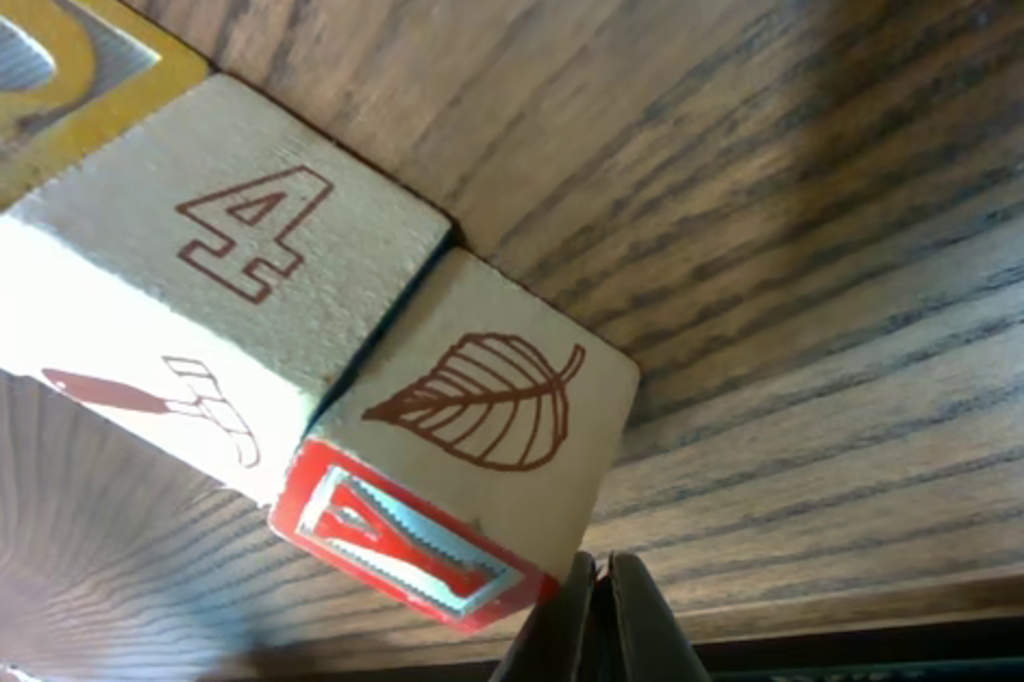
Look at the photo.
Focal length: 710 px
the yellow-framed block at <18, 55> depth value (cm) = 6.6
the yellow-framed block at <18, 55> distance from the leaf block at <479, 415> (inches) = 2.2
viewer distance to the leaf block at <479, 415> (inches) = 2.9
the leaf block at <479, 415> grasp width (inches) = 1.1
